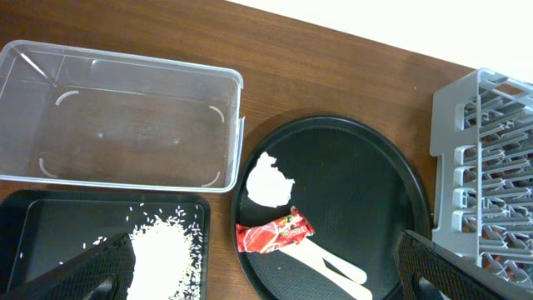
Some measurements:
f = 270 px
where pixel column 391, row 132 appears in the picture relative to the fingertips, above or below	above
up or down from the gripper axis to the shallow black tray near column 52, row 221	down
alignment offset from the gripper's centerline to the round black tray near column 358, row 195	0.165 m to the right / 0.224 m down
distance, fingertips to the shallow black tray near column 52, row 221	0.434 m
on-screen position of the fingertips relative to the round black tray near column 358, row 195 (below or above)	below
